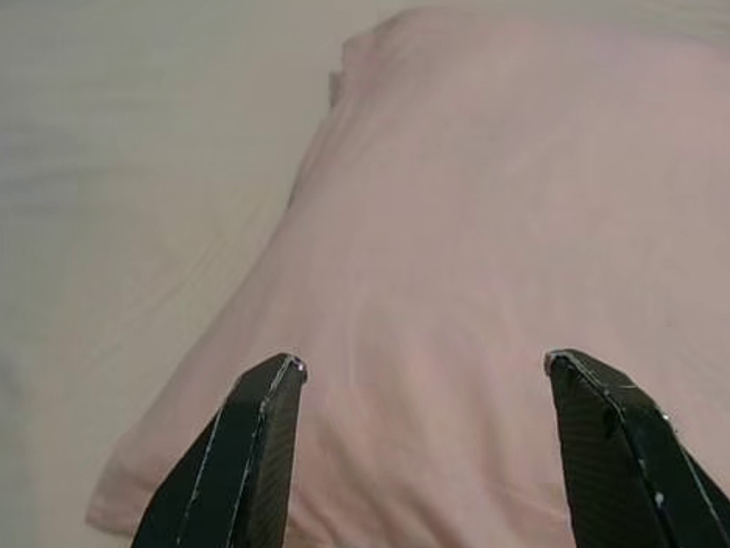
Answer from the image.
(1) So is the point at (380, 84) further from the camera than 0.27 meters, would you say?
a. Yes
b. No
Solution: a
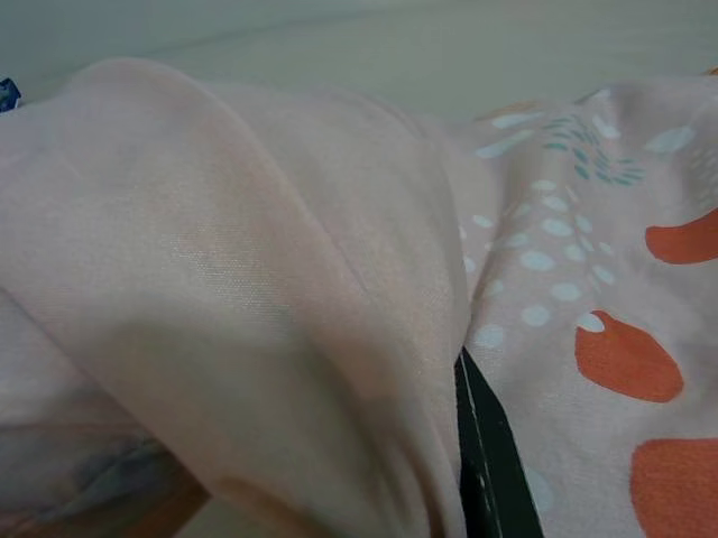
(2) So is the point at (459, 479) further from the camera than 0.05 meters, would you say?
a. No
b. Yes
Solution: b
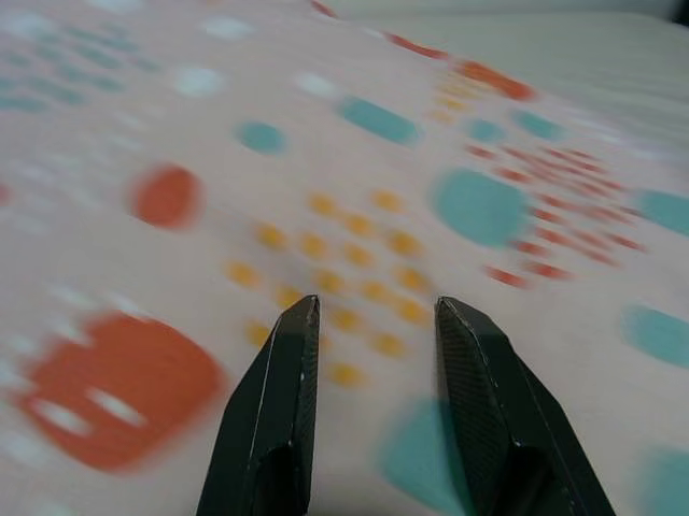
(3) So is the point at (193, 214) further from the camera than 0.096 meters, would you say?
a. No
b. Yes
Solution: b
